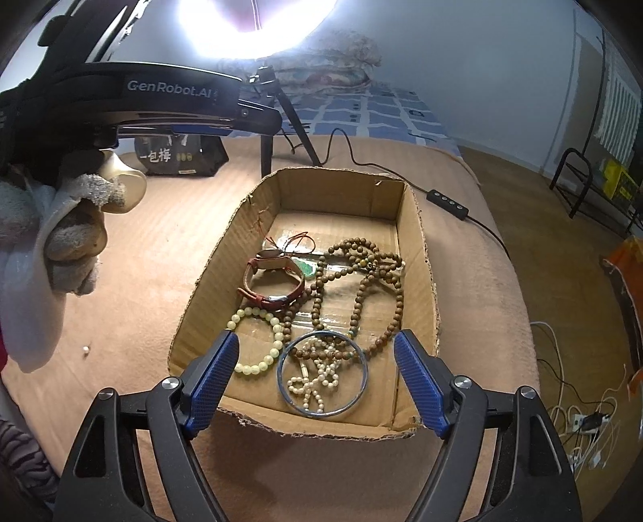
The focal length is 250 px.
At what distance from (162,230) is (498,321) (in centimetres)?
46.1

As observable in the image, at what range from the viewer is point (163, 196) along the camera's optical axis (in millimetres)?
385

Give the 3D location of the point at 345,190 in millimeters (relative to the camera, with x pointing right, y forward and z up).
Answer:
(35, 290, 94)

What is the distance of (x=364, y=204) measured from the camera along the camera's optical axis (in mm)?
297

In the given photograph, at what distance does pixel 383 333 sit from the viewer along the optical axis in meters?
0.207

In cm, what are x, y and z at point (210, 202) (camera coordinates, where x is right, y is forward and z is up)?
(-16.7, 35.9, 10.3)

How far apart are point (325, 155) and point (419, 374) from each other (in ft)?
1.467

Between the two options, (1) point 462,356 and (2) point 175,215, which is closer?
(1) point 462,356

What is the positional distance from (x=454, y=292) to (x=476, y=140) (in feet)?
5.414

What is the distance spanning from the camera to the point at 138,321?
224mm

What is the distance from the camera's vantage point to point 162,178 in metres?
0.439

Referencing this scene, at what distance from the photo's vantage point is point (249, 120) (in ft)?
0.400

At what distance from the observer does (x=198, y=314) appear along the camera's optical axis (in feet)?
0.576

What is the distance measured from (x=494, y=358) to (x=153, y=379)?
33.6cm

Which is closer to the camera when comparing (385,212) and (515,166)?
(385,212)

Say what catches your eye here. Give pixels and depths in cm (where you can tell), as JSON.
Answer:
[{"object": "brown bead strand", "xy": [362, 290]}, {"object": "blue bangle", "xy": [322, 374]}, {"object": "cardboard box", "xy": [416, 257], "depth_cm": 21.0}, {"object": "strap watch", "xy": [275, 281], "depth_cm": 25.1}]

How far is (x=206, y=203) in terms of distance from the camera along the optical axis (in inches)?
14.06
